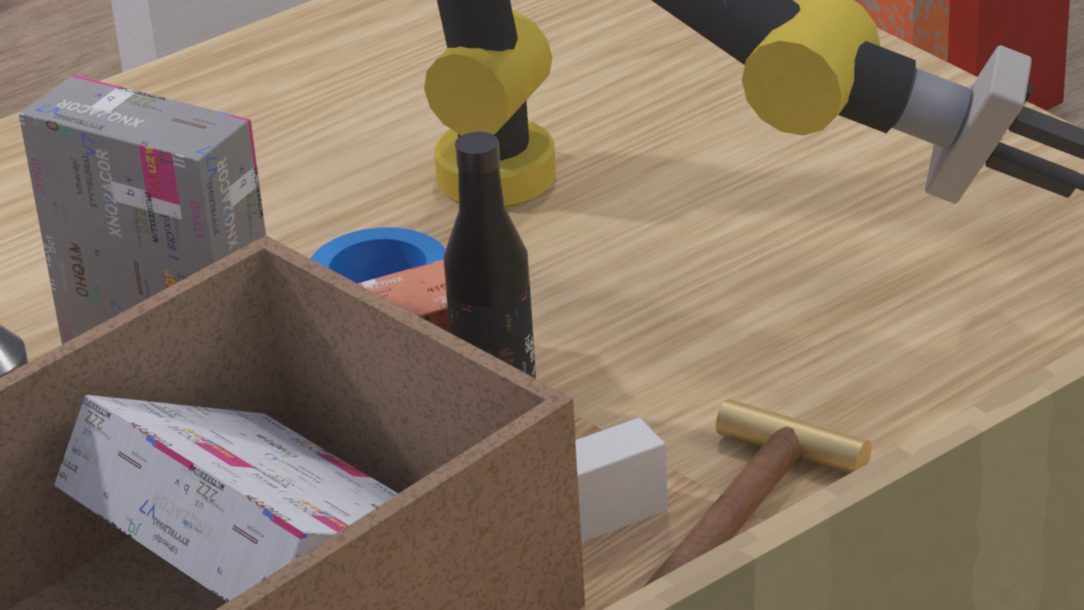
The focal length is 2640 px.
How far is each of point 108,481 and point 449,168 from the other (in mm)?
563

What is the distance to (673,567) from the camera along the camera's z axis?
5.722 ft

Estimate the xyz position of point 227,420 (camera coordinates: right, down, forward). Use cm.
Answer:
(-21.5, 7.9, 180.1)

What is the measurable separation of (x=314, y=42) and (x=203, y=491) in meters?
0.870

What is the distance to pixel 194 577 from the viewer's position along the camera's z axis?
165.0cm

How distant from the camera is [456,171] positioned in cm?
217.5

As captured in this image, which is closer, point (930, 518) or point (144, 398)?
point (930, 518)

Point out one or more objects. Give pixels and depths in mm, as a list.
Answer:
- box (134, 194): 1891 mm

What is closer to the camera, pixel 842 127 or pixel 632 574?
pixel 632 574

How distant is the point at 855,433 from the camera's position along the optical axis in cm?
190.1

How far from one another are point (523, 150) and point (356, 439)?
0.420m

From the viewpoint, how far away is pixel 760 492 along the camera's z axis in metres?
1.818

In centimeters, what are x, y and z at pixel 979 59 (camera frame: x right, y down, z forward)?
(57.9, -32.6, 349.5)

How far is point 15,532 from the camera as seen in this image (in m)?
1.758

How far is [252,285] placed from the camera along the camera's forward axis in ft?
6.019

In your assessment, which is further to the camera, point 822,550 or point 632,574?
point 632,574

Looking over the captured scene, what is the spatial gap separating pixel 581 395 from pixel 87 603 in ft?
1.319

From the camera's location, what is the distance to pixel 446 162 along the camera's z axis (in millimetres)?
2184
